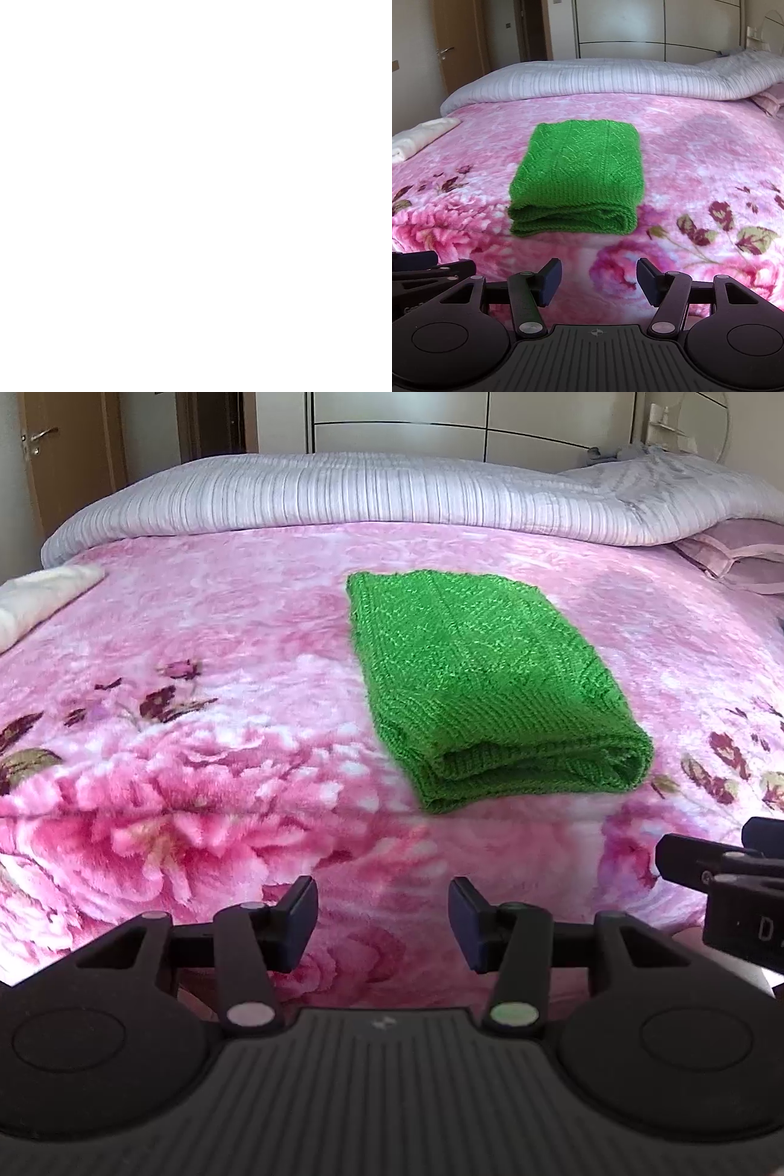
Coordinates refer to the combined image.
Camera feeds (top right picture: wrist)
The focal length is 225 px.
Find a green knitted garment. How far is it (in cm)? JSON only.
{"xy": [579, 178], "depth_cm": 28.7}
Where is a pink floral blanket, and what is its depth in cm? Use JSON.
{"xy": [703, 169], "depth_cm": 38.2}
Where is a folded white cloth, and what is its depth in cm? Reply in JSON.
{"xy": [414, 140], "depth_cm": 51.9}
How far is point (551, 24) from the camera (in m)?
1.570
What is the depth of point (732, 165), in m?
0.390
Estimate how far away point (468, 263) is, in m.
0.173
